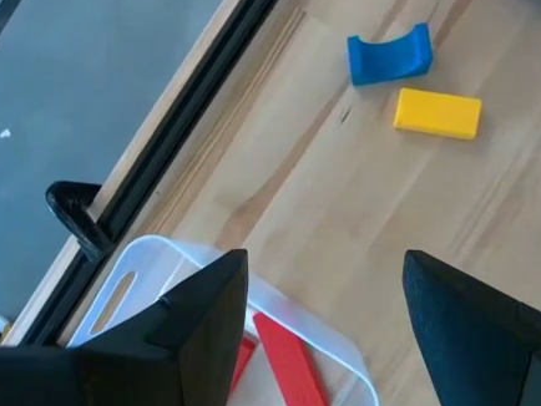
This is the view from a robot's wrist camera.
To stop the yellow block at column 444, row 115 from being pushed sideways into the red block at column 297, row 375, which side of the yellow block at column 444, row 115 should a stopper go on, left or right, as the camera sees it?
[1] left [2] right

[1]

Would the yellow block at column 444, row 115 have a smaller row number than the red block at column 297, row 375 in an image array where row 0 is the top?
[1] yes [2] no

[1]

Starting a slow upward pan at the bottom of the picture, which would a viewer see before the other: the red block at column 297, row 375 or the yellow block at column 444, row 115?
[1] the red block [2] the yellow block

[1]

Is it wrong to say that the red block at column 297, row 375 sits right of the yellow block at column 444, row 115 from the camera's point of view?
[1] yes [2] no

[1]

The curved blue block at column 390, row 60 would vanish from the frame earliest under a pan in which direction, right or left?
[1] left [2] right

[1]

